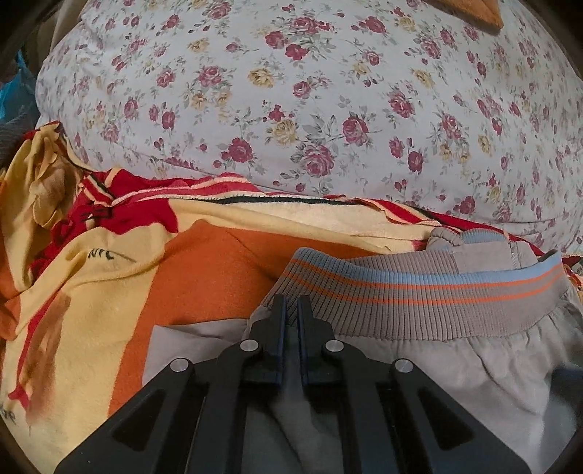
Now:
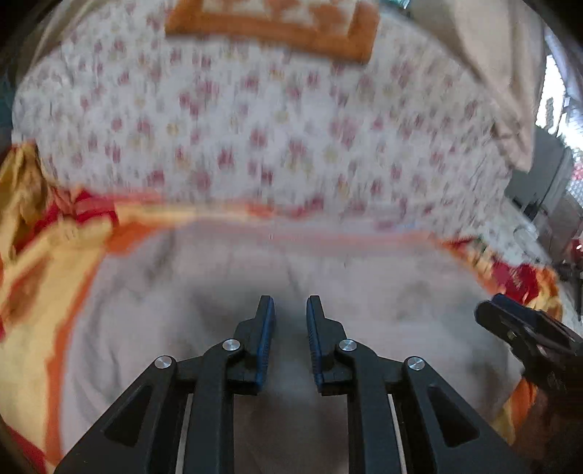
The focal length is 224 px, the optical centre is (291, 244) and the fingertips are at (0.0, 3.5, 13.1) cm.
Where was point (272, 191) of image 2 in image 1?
[420, 184]
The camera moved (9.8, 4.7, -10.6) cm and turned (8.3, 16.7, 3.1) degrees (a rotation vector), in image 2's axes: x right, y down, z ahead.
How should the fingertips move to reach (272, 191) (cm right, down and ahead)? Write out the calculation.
Match in image 1: (420, 184)
Lens distortion: too large to triangulate
Depth by eye ≈ 34.3 cm
Right of the camera ≈ -3.0 cm
Down from the camera ≈ -8.3 cm
From the fingertips = (right, down, depth) − fingertips = (-3.0, -8.3, 34.3) − (0.0, 3.5, 13.1) = (-3.0, -11.8, 21.2) cm
Between the fingers? no
